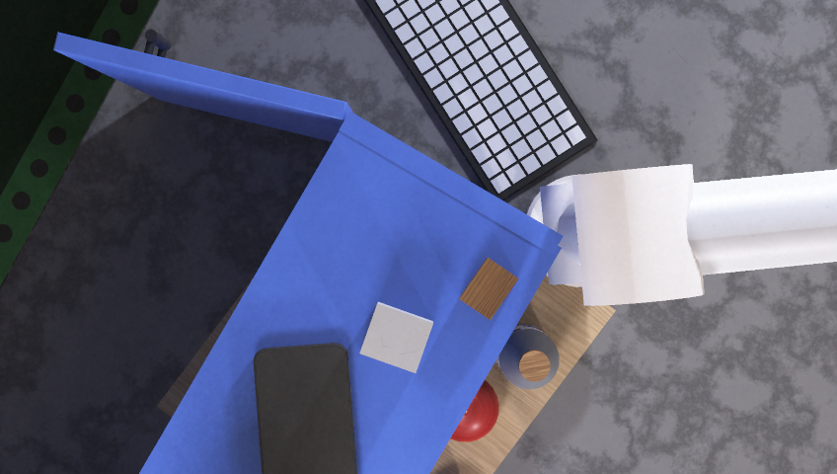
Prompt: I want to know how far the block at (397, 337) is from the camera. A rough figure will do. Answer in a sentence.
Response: Its depth is about 151 cm.

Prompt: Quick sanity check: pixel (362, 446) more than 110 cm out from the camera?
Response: yep

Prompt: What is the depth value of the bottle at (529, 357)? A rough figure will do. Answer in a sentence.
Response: That's 196 cm.

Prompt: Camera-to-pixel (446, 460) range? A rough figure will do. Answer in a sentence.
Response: That's 219 cm.

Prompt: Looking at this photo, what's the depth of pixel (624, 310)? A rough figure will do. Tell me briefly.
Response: Roughly 219 cm.

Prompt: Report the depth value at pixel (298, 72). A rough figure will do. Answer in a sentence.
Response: I'd say 219 cm.

